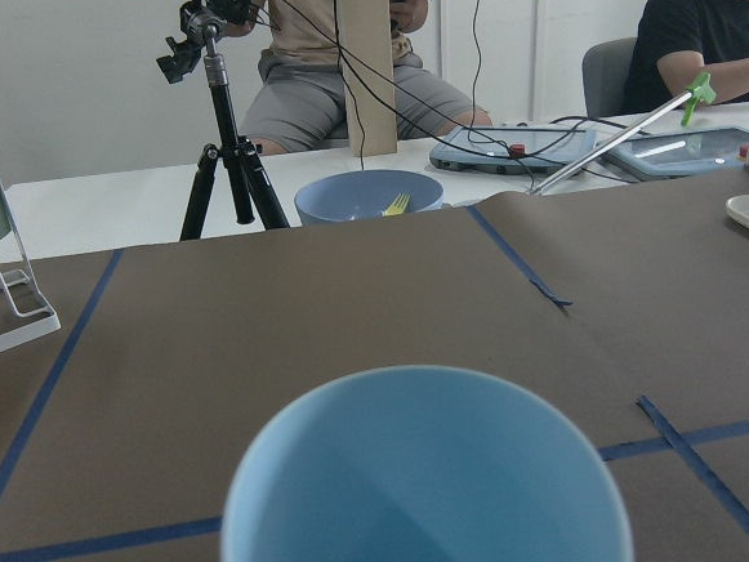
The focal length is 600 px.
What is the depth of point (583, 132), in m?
1.198
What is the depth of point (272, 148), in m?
1.352
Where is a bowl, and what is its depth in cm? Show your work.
Pixel: (356, 195)
Edges: (296, 203), (440, 185)
Apparent span = √((440 - 296)² + (203 - 185)²) = 145 px
Actual span ≈ 19.3 cm
Depth = focal length × actual span / apparent span = 600 × 19.3 / 145 = 79.9 cm
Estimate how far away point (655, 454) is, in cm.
34.5
